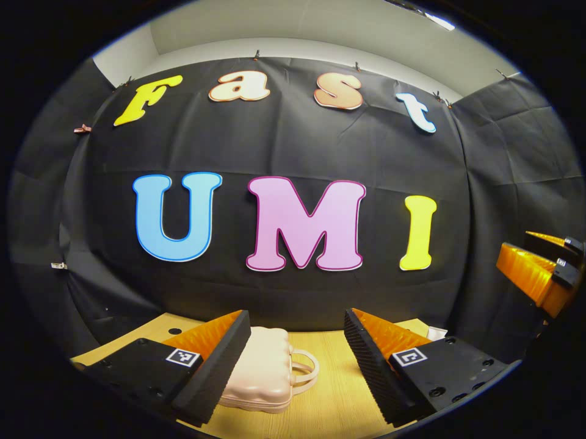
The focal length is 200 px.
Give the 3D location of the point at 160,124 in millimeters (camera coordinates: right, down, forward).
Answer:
(-512, -417, 543)

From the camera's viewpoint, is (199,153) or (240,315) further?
(199,153)

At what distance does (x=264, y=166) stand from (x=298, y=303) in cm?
50.9

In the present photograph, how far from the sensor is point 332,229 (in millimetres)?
583

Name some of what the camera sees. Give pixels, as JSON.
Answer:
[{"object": "small pink ribbed hard-shell suitcase", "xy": [265, 372]}]

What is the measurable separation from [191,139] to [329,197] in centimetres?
51.4

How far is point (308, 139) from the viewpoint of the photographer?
1.979 feet

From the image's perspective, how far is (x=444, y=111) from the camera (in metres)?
0.727

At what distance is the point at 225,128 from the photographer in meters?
0.579

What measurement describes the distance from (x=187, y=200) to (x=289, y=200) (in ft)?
1.041

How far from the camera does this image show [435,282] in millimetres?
632

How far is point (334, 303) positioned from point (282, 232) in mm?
335

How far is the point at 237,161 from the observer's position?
57.2 cm

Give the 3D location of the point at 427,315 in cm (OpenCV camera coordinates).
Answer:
(61.6, 50.4, 64.9)

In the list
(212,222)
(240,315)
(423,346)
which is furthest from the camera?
(212,222)

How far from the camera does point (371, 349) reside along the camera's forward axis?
0.248 feet

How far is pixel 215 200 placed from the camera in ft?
1.832

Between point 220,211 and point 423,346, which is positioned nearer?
point 423,346
